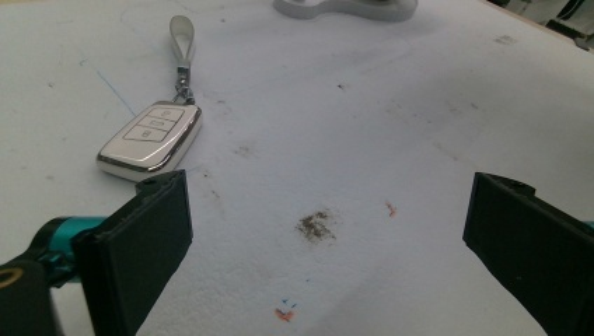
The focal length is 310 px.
Depth of the orange fleck @ (x=285, y=317) from the viewer?
=> 14.8 centimeters.
real length of the car key fob @ (x=143, y=153)?
=> 6.6 centimeters.
